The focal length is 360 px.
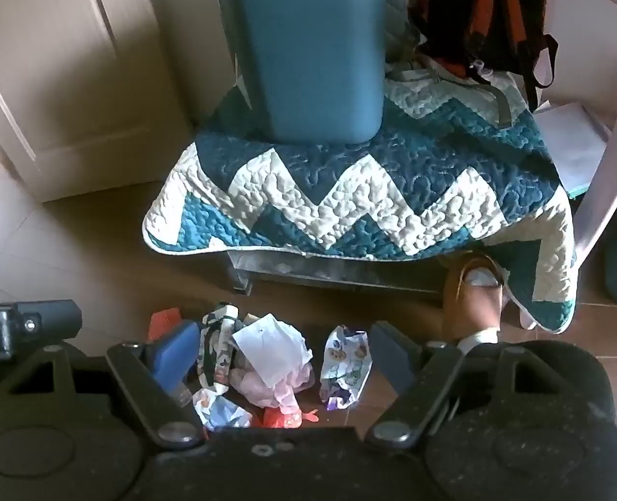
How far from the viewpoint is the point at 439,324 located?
73.1 centimetres

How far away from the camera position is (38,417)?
4.9 centimetres

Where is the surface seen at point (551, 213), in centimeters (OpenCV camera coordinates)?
(34.4, -4.9, 42.8)

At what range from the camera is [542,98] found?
2.318 ft

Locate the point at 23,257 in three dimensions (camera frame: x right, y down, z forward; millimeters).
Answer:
(-1023, 33, 1008)

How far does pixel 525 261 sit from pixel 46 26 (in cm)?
125.6

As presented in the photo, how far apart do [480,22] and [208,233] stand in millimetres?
669

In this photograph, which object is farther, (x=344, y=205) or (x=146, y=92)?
(x=146, y=92)

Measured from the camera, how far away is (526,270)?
0.517 m

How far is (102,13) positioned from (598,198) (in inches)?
44.54

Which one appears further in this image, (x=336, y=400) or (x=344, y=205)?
(x=336, y=400)

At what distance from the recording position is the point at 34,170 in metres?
1.044

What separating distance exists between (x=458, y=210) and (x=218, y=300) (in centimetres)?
57.6

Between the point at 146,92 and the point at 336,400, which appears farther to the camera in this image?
the point at 146,92

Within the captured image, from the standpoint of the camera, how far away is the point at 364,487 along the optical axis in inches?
1.78

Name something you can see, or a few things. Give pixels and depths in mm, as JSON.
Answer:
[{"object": "teal bin", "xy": [308, 38], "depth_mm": 384}, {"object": "brown shoe", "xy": [474, 295], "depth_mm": 591}, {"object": "zigzag quilt", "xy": [367, 198], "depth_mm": 491}, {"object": "white crumpled paper", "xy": [272, 349], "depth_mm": 629}, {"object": "folded carton", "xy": [218, 340], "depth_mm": 690}, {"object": "patterned wrapper", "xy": [345, 366], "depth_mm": 667}]

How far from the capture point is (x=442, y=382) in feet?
0.235

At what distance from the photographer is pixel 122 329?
0.801 metres
